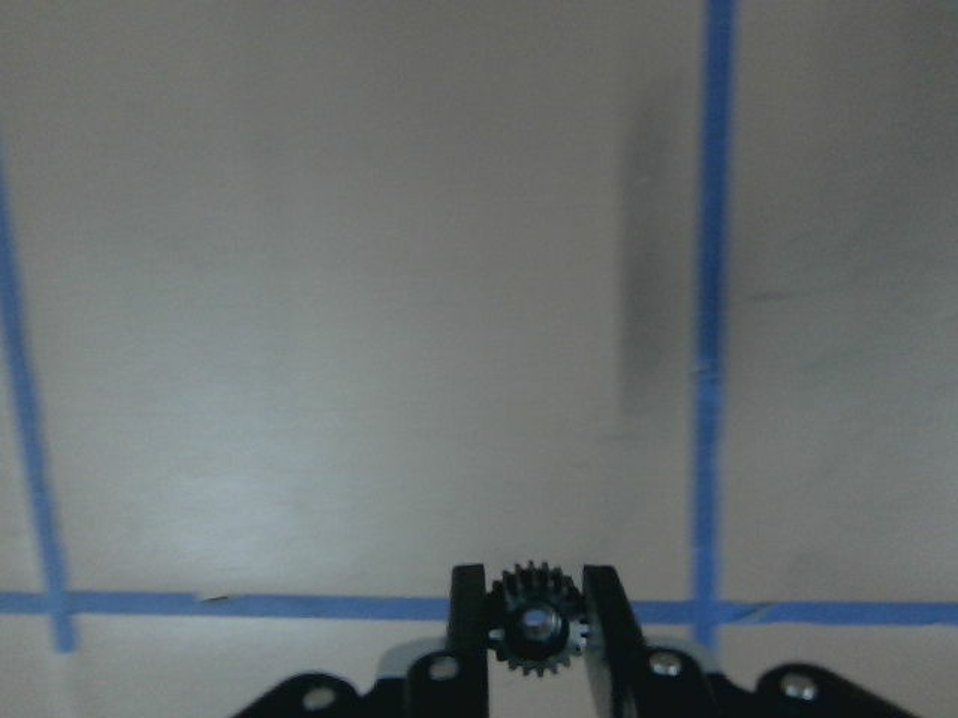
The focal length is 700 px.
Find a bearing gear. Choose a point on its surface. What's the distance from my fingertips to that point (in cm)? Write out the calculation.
Where the fingertips would meet: pixel (533, 611), depth ≈ 16.0 cm
Bearing gear: pixel (536, 609), depth ≈ 14.3 cm
Forward = object depth − fingertip depth = 14.3 − 16.0 = -1.7 cm
Right of the fingertips ≈ -0.1 cm
Down from the fingertips ≈ -0.7 cm
Distance = √(forward² + right² + down²) = √((-1.7)² + (-0.1)² + (-0.7)²) = 1.8 cm
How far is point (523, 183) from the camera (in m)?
0.228
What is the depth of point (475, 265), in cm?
23.5
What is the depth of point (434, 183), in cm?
22.9
